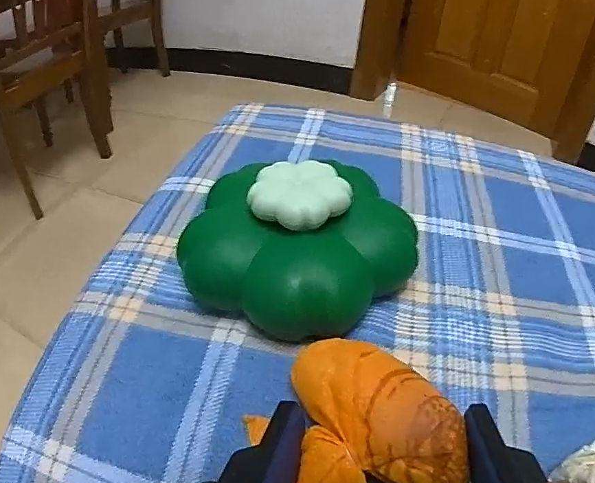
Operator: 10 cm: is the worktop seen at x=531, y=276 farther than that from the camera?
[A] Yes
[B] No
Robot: A
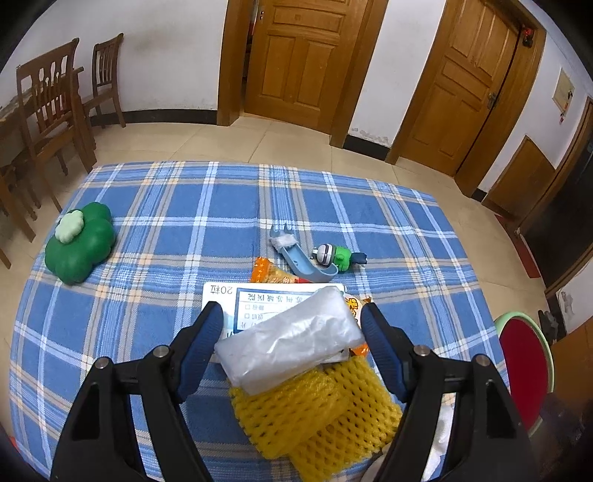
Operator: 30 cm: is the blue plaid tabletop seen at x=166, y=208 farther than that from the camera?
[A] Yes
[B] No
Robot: B
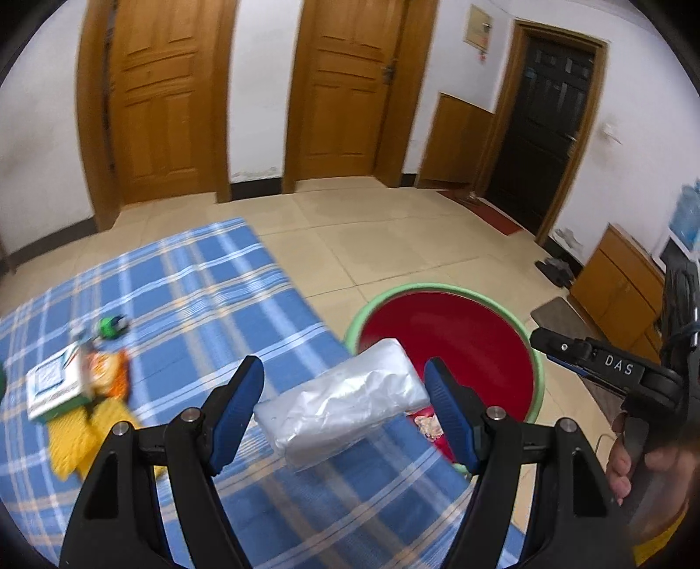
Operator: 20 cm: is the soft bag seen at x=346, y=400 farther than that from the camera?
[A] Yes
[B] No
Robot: B
